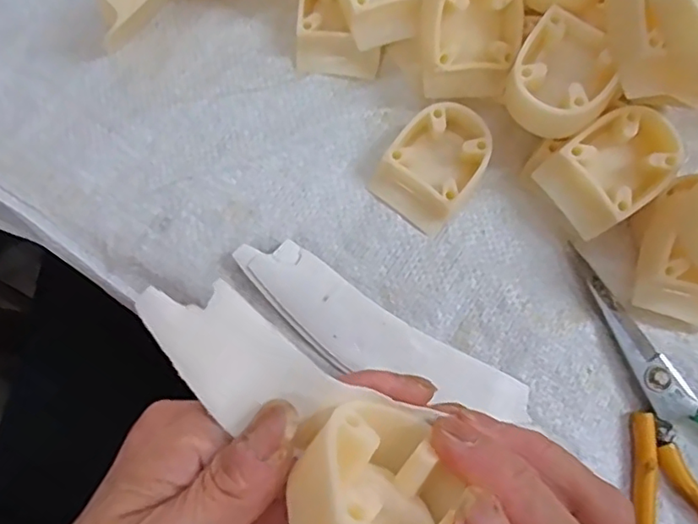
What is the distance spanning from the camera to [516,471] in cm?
15.4

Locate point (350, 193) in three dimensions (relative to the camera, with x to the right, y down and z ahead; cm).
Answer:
(0.1, -3.6, 31.1)

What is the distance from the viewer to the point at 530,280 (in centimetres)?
30.2

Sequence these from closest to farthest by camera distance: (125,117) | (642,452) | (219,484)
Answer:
(219,484) < (642,452) < (125,117)

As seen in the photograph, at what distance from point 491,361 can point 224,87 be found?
0.20 m

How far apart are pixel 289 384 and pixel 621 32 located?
0.715 feet

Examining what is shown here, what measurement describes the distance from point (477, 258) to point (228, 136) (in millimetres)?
146

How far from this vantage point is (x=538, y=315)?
0.29 metres

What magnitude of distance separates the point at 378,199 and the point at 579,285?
0.368 feet

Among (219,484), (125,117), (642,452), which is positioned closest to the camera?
(219,484)

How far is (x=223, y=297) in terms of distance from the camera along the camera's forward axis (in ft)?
0.54

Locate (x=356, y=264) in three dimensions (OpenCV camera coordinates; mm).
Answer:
(4, 2, 300)

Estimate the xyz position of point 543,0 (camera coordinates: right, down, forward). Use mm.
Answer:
(93, -125, 281)

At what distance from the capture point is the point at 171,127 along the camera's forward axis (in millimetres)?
313

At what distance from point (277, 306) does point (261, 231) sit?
4.0cm

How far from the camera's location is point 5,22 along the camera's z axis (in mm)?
324

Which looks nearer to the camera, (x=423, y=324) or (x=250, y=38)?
(x=423, y=324)

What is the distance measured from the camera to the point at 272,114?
31.8 cm

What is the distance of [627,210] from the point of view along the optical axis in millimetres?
280

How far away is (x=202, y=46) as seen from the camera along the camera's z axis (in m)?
0.33

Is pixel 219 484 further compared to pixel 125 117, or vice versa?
pixel 125 117

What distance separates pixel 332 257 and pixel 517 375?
109 millimetres
